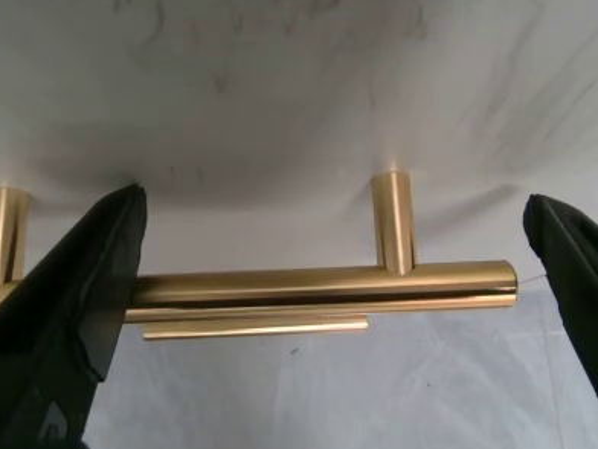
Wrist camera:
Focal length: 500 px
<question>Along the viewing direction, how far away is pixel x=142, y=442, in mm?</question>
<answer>I'd say 481mm.</answer>
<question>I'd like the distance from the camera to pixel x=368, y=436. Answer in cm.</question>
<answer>The camera is 48.4cm from pixel x=368, y=436.</answer>
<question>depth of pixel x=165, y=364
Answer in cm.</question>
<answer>About 49.9cm.</answer>
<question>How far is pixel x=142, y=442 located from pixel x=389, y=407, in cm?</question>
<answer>roughly 24.2cm</answer>
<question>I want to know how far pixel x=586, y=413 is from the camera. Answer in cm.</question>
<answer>I'd estimate 49.3cm.</answer>
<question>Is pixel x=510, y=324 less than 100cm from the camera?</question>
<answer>yes</answer>
